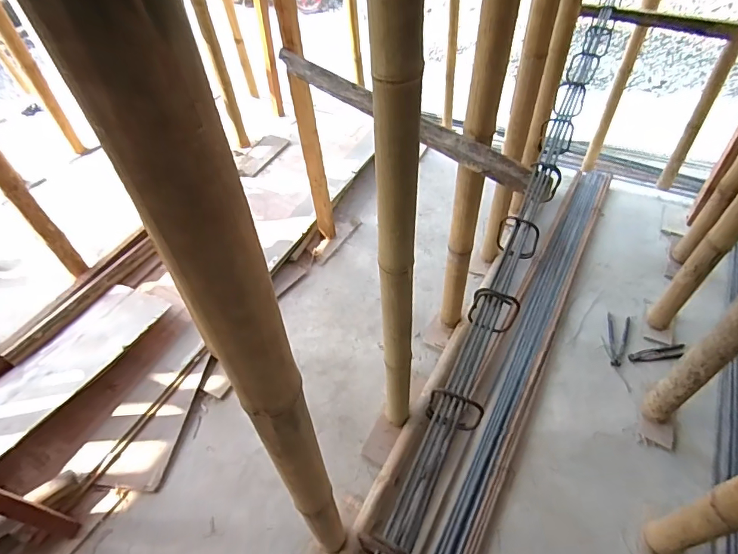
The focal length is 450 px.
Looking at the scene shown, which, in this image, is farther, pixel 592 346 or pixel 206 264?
pixel 592 346

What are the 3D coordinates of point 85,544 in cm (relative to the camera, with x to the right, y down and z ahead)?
(-87.9, 83.3, 146.7)

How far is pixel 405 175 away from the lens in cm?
77.6

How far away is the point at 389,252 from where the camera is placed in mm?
902

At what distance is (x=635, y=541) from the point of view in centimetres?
126.9

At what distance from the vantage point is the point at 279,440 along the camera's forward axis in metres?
0.641

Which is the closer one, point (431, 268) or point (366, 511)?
point (366, 511)

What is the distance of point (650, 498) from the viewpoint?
132.8 cm

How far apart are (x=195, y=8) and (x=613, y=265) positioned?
92.50 inches

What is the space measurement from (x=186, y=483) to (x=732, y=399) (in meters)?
1.853

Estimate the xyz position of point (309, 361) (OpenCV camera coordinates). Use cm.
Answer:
(-23.8, 34.4, 186.7)

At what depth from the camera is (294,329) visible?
6.274 feet

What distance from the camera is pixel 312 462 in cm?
77.5

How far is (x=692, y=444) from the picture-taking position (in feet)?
4.647

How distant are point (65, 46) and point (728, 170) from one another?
2.005 m

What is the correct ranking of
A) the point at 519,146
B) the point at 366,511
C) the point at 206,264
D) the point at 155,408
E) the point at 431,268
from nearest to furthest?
the point at 206,264 → the point at 366,511 → the point at 519,146 → the point at 155,408 → the point at 431,268

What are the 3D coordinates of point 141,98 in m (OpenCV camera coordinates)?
(-0.130, -0.102, 0.268)

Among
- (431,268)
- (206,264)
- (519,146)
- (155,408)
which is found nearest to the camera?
(206,264)

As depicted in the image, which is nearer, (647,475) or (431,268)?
(647,475)

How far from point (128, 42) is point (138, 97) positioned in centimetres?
3.0

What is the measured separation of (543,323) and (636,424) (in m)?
0.463

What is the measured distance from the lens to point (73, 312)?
6.966 feet

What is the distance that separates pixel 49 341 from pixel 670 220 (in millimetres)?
2781
